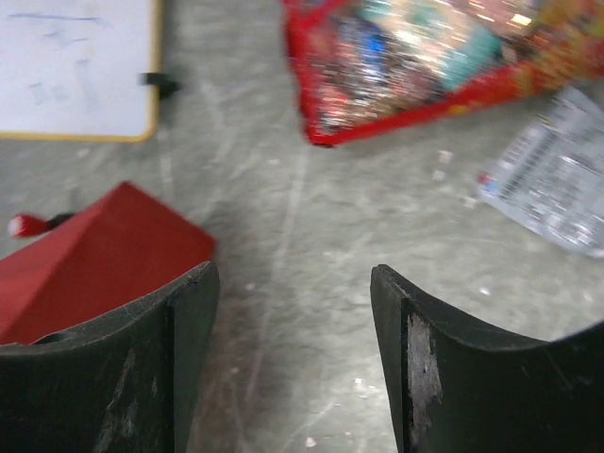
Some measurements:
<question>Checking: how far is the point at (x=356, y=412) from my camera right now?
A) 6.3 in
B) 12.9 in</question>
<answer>B</answer>
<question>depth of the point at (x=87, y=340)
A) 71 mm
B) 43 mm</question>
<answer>A</answer>
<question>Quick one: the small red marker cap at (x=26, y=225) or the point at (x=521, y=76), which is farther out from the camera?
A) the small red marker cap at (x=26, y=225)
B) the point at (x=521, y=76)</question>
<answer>A</answer>
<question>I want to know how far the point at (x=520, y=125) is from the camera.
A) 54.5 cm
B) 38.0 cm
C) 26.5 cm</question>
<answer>C</answer>
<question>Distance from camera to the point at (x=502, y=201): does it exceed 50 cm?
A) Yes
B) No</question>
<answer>B</answer>
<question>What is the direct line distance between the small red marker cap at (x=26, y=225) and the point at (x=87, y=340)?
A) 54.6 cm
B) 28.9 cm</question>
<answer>A</answer>
